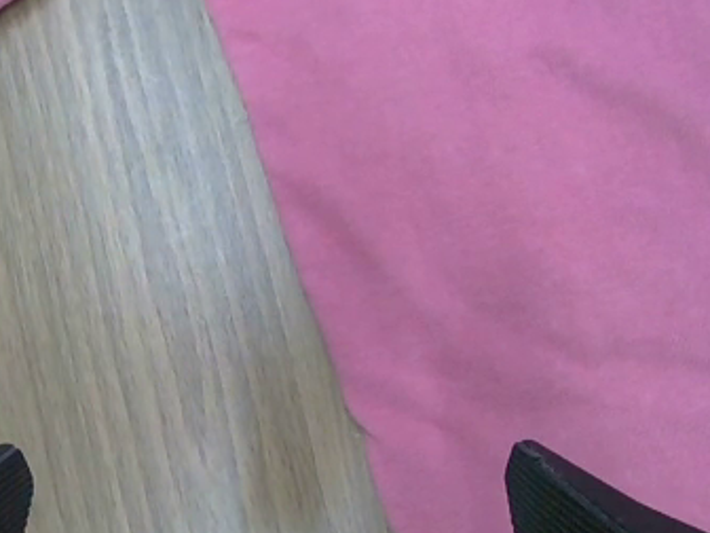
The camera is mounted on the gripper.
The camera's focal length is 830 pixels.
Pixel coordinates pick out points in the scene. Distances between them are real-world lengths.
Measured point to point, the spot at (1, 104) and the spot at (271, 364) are 116 mm apart.
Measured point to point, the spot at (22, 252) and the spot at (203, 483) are 89 mm apart.
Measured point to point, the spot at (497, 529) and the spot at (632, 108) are 116 mm apart.
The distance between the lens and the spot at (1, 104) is 251 mm.
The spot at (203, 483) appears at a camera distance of 230 mm.
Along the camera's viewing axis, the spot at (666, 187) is 223 mm out.
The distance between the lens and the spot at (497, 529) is 218 mm.
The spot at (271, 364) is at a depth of 232 mm.
